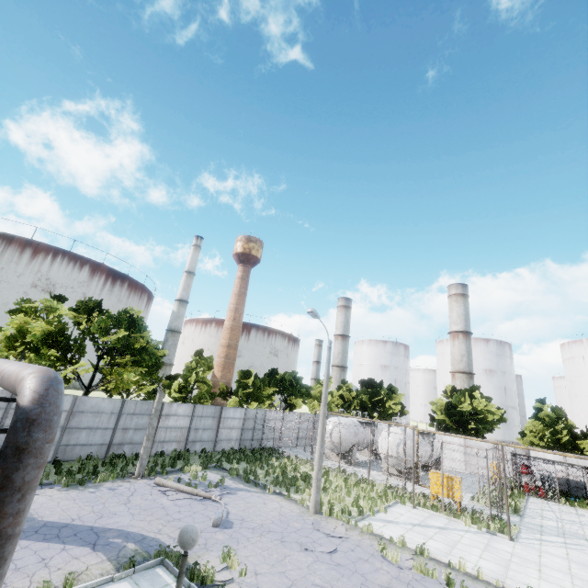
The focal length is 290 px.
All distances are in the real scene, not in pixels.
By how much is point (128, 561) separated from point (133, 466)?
10789 millimetres

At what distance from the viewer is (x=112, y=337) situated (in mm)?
19188

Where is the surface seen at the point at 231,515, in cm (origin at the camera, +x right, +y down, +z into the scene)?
(-283, 1012, 1341)

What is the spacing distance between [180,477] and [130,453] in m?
6.03

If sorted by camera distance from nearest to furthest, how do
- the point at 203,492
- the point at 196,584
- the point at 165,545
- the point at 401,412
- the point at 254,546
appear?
the point at 196,584, the point at 165,545, the point at 254,546, the point at 203,492, the point at 401,412

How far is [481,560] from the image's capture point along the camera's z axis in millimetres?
12461

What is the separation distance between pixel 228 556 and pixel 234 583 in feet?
3.24

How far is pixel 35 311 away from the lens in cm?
2273

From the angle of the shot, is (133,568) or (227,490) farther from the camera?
(227,490)

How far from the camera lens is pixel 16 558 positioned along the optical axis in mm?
8562

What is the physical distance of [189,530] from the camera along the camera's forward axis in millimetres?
4312

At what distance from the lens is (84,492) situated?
13648mm

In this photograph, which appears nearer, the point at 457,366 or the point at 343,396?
the point at 343,396

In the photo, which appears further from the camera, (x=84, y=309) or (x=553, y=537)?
(x=84, y=309)

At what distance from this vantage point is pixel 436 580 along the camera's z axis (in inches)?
414

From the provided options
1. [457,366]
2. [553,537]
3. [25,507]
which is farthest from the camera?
[457,366]

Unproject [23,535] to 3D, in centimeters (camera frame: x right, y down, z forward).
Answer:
(-895, 798, 973)

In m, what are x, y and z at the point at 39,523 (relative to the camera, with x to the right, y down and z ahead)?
(-9.14, 8.25, 10.58)

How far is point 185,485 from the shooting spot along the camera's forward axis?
15.9 meters

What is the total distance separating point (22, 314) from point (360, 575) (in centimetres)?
2649

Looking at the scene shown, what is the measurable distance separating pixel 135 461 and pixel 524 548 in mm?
22421

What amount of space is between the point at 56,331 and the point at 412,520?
76.5 feet

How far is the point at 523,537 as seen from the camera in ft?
52.1
